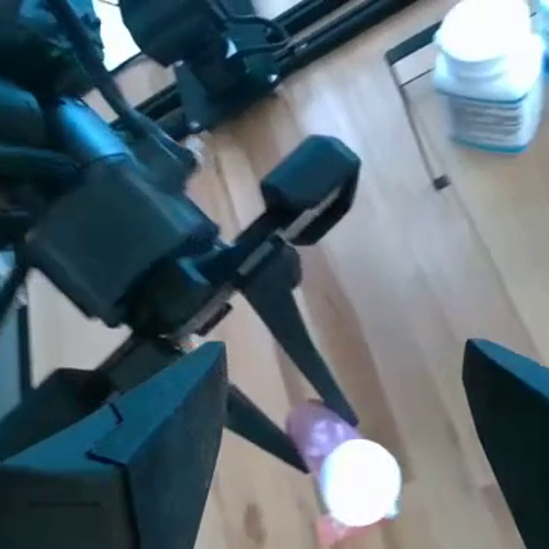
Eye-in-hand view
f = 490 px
If the image were rotated a full 360 degrees, which side would the small white-capped bottle at (487, 75) be on, right or left?
=> Right
Told to pick the object farther left in the photo, which should the robot choose: the white cap at (362, 470) or the small white-capped bottle at (487, 75)?
=> The white cap
Would taping a card over the right half of the image leave the white cap at (362, 470) mostly uncovered?
=> No
If y increases upward from the bottom of the image, is the y of the small white-capped bottle at (487, 75) minus the y of the white cap at (362, 470) negative or positive?
=> Positive
Under the convention that brightness falls off with distance from the lens in a depth image, which object shows up more dimly, the small white-capped bottle at (487, 75) or the white cap at (362, 470)?
=> The small white-capped bottle
